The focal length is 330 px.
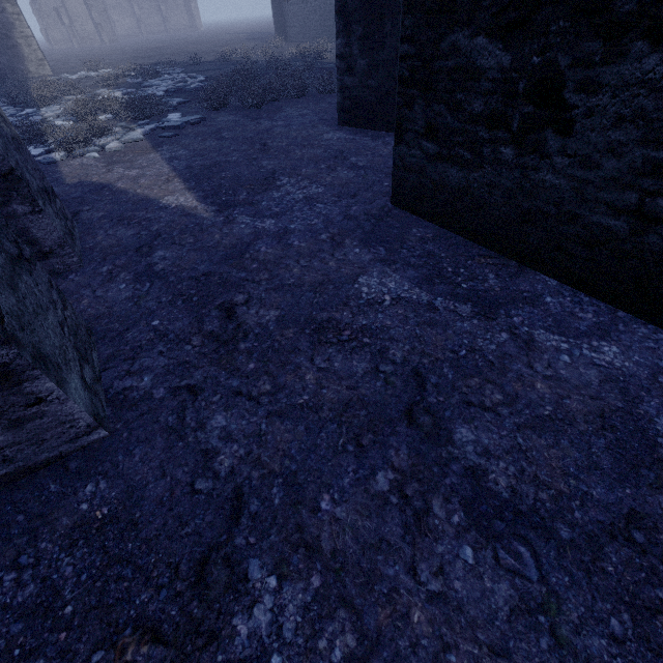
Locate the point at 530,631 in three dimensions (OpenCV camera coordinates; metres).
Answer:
(0.75, 1.13, 1.25)

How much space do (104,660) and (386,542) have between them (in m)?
1.19

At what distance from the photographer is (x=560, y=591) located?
1329mm

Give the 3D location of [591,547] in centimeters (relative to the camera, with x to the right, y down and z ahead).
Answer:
(112, 93, 142)

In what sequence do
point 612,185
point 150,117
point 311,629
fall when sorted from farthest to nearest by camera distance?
1. point 150,117
2. point 612,185
3. point 311,629

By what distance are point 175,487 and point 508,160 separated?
319cm

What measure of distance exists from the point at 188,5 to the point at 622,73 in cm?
8452

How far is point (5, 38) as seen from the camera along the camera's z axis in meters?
17.5

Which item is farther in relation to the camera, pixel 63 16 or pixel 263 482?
pixel 63 16

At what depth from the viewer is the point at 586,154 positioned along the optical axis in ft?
7.11

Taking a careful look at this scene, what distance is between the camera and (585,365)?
2104 millimetres

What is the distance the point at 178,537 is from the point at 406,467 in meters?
1.15

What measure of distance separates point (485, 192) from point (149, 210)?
156 inches

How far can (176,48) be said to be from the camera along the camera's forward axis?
2888 cm

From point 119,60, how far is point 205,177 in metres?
27.6

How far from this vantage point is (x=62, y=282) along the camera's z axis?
126 inches

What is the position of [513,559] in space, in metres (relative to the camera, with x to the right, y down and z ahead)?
(0.77, 0.97, 1.41)

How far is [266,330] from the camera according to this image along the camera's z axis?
253 centimetres

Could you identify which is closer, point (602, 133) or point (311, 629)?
point (311, 629)

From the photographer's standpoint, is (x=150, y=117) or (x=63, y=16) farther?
(x=63, y=16)

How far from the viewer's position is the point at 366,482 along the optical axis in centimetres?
168

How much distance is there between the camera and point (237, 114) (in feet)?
26.5

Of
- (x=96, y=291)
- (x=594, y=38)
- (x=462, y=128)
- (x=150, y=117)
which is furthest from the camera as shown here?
(x=150, y=117)
